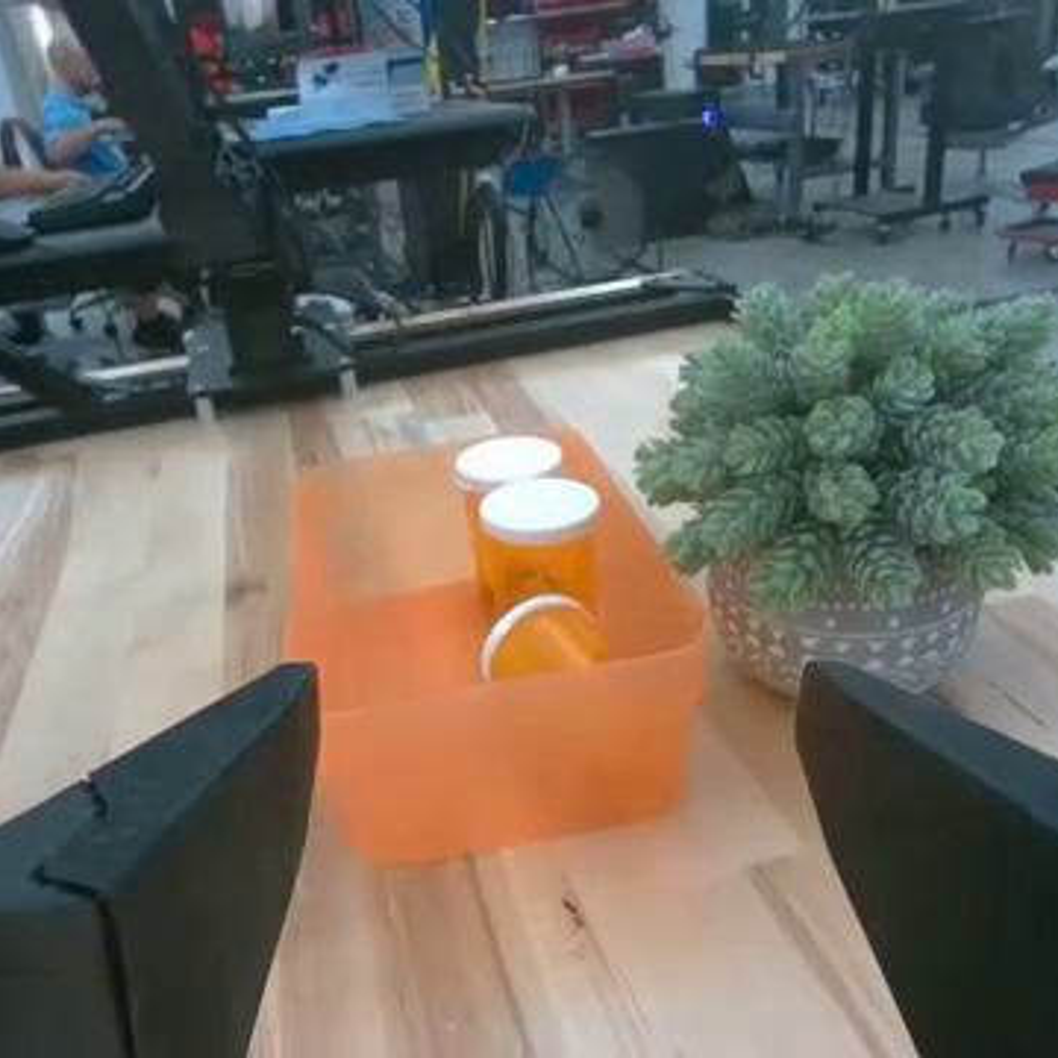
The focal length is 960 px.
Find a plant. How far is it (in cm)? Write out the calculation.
Location: (889, 427)
Edge pixels: (861, 284), (884, 603)
Apparent size = √((884 - 861)² + (603 - 284)²) = 320 px
Actual size ≈ 10.1 cm
Depth = focal length · actual size / apparent size = 960 · 10.1 / 320 = 30.3 cm
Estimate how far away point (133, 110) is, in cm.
57.2
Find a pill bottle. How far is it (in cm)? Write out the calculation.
Location: (542, 642)
Edge pixels: (484, 645), (597, 626)
Apparent size = √((597 - 484)² + (645 - 626)²) = 115 px
Actual size ≈ 3.9 cm
Depth = focal length · actual size / apparent size = 960 · 3.9 / 115 = 32.6 cm
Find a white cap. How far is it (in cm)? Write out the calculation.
Location: (504, 459)
Edge pixels: (457, 474), (556, 447)
Apparent size = √((556 - 457)² + (474 - 447)²) = 103 px
Actual size ≈ 4.4 cm
Depth = focal length · actual size / apparent size = 960 · 4.4 / 103 = 41.0 cm
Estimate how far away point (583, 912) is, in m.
0.28
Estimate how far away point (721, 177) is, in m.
3.51
